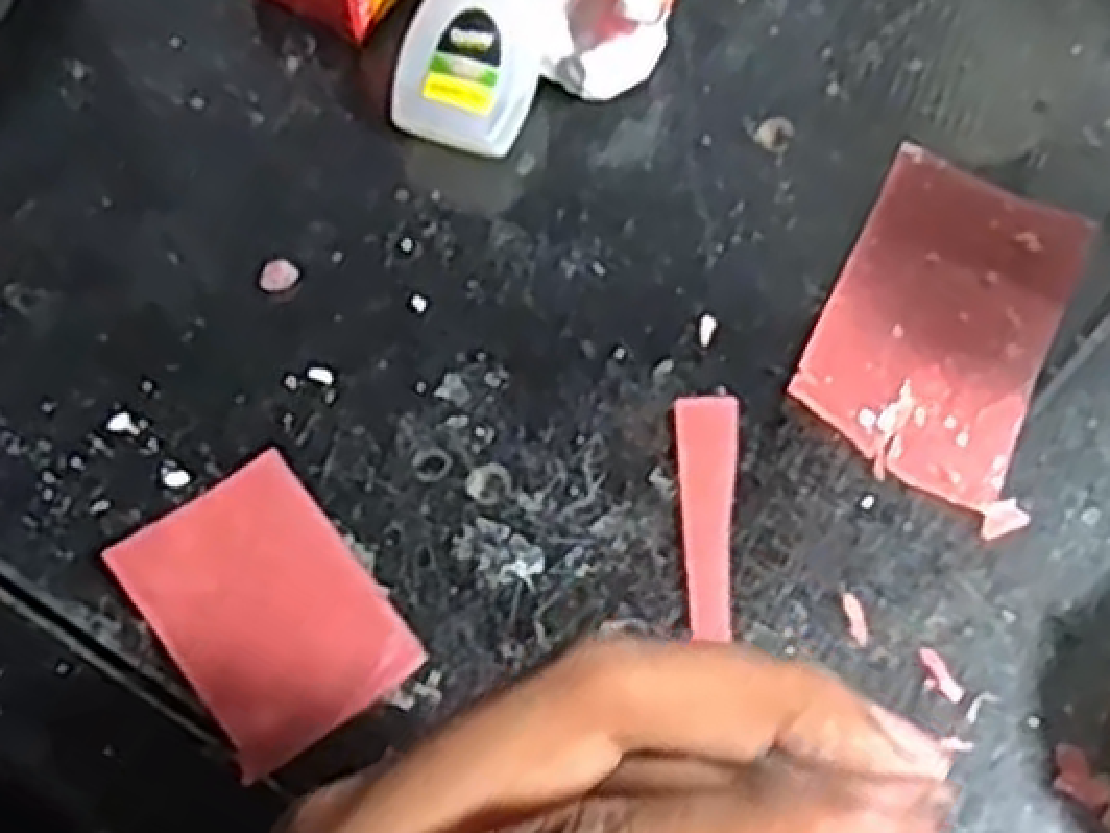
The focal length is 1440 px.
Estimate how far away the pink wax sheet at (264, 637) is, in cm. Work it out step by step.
Opposite edges: (196, 497), (340, 727)
True span ≈ 6.3 cm
Apparent span = √((340 - 196)² + (727 - 497)²) = 271 px
Depth = focal length · true span / apparent span = 1440 · 6.3 / 271 = 33.5 cm
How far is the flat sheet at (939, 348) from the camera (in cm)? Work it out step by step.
Opposite edges: (1006, 189), (885, 473)
True span ≈ 7.9 cm
Apparent span = √((1006 - 885)² + (473 - 189)²) = 309 px
Depth = focal length · true span / apparent span = 1440 · 7.9 / 309 = 36.8 cm
